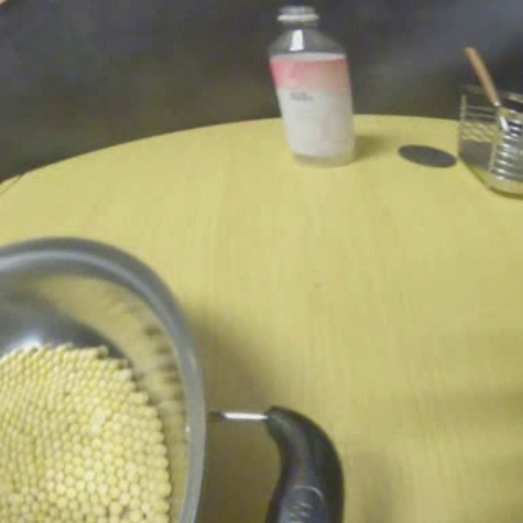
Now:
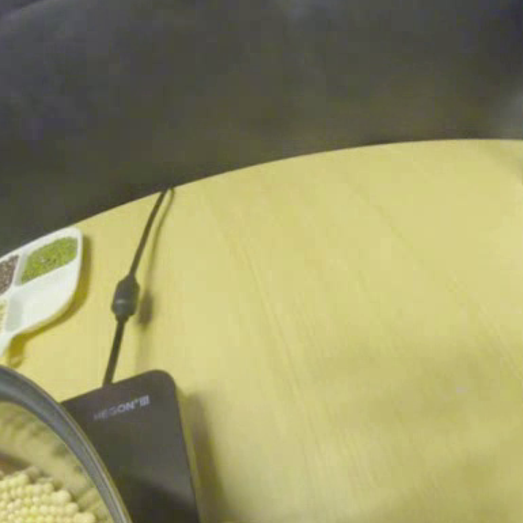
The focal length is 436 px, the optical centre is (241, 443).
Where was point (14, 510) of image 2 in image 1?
[73, 379]
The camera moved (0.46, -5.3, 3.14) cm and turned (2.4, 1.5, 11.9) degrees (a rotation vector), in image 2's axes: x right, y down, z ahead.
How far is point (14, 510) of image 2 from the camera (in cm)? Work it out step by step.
In image 1: (73, 379)
Lens distortion: too large to triangulate
Estimated depth: about 21.1 cm
